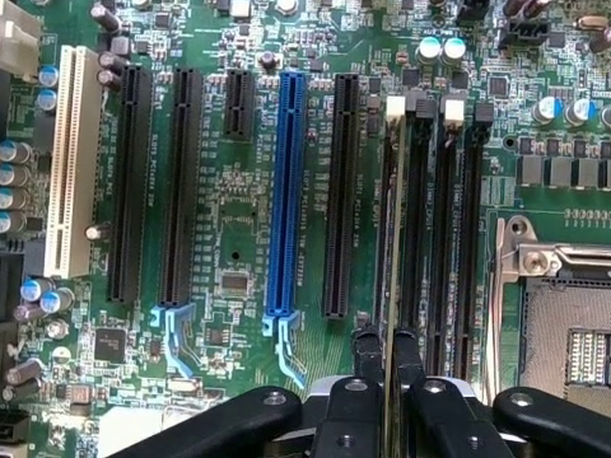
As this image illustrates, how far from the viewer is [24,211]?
204 millimetres

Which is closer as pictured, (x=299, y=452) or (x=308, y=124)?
(x=299, y=452)

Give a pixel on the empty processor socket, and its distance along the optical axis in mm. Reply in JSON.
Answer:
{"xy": [587, 328], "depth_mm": 180}

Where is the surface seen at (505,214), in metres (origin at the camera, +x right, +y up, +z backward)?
(0.076, 0.006, -0.184)

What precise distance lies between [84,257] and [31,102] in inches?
2.64

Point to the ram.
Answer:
(391, 252)

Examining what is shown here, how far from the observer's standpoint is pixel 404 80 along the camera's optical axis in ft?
0.618

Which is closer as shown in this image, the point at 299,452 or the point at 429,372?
the point at 299,452

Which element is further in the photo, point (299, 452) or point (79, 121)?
point (79, 121)

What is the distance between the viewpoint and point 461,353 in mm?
184

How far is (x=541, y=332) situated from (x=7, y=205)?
20.7cm

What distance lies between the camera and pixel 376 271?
190 mm

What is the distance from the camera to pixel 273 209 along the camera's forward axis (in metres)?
0.190

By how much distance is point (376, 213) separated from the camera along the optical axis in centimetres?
19.0

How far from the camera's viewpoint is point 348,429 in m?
0.092

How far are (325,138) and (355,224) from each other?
3.5 cm

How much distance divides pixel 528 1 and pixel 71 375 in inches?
8.91

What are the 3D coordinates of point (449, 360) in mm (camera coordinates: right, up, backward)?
(54, -49, -184)

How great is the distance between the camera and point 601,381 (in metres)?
0.180
